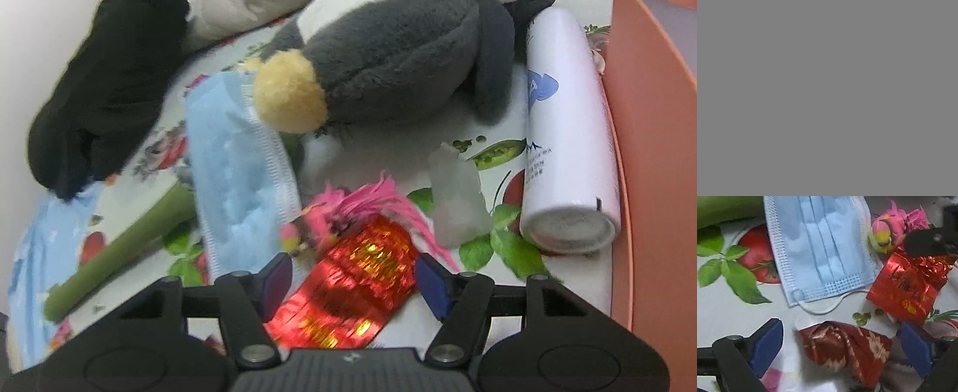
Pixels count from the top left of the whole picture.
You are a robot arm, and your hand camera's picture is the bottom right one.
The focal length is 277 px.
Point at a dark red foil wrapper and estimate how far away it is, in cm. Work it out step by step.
Pixel: (847, 350)
Endpoints: (804, 328), (884, 366)
Apparent span = √((884 - 804)² + (366 - 328)²) = 89 px
Physical span ≈ 5.9 cm
Distance from the camera = focal length × physical span / apparent span = 277 × 5.9 / 89 = 18.4 cm
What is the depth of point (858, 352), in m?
0.169
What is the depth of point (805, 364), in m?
0.186
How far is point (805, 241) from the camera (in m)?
0.232
